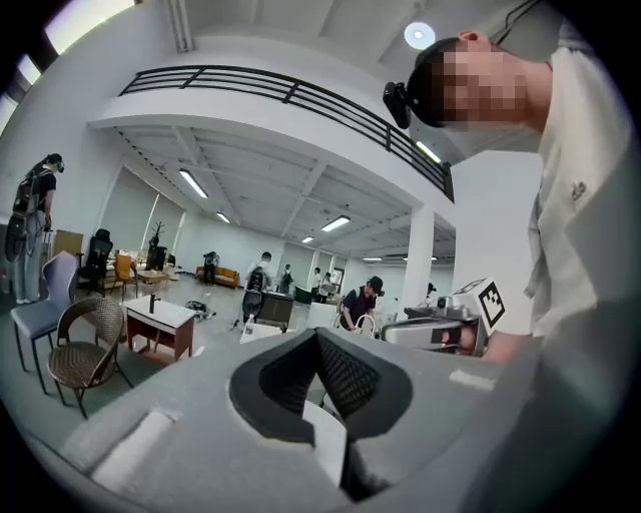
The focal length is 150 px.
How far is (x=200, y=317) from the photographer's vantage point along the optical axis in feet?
7.957

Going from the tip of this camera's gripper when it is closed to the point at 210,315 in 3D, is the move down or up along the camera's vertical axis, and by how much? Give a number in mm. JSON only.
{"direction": "down", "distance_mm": 1261}

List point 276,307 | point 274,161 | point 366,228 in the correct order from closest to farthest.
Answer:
point 274,161 → point 276,307 → point 366,228

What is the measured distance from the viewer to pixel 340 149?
140.3 centimetres

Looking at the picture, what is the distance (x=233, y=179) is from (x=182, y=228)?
347.5 cm

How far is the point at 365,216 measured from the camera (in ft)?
10.827

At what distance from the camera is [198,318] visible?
241.1cm

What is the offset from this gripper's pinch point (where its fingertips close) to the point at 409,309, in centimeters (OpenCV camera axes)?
(85.7, 47.0, 114.1)

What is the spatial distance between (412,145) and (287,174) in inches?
92.13

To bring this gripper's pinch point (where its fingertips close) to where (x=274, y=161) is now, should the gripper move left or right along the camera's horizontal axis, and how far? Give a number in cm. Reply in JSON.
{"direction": "left", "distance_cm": 64.7}

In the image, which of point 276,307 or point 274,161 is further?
point 276,307

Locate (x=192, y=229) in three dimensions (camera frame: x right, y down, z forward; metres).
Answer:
(-4.402, -0.840, 4.443)

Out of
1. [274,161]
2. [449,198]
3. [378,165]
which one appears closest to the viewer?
[378,165]

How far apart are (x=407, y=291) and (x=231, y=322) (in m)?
3.349

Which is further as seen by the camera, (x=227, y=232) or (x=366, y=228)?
(x=227, y=232)

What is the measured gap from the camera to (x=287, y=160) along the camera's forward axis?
198.4 cm

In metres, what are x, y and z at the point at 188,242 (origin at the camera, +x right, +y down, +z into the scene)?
(-4.517, -0.376, 4.382)

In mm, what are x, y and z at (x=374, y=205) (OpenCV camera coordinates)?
(1091, -920, 2734)

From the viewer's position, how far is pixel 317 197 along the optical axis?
291.3 centimetres

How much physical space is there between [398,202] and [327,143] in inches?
67.08

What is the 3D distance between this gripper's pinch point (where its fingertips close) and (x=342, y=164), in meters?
1.769

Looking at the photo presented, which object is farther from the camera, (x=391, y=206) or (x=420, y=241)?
(x=391, y=206)

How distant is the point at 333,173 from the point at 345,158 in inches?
28.13

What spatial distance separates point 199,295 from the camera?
3.574 m

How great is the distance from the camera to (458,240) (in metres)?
2.035

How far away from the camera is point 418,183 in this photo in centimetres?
176.5

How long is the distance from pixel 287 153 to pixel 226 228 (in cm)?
424.9
